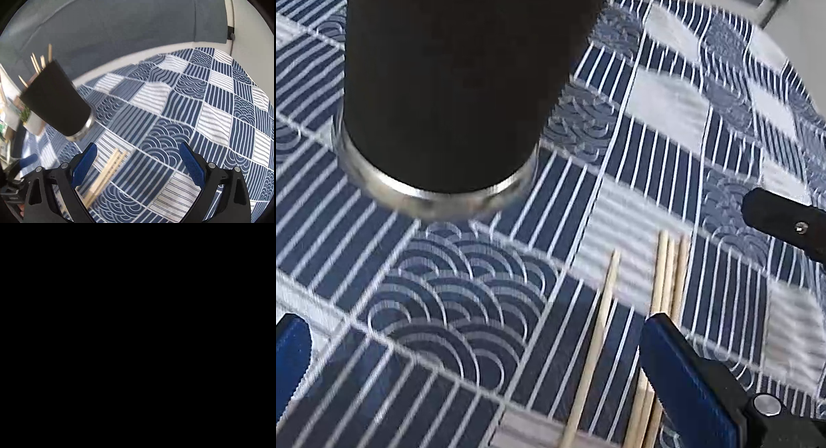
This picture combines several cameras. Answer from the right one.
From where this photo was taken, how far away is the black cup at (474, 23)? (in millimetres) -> I'd estimate 114 mm.
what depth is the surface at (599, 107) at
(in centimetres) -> Somewhere near 28.2 cm.
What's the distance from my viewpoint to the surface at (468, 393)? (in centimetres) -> The surface at (468, 393) sits about 15.7 cm away.
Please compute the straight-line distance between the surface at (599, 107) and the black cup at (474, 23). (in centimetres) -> It comes to 17.9 cm.
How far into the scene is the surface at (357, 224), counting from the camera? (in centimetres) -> Roughly 17.3 cm from the viewpoint.
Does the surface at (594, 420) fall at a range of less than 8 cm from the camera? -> No.
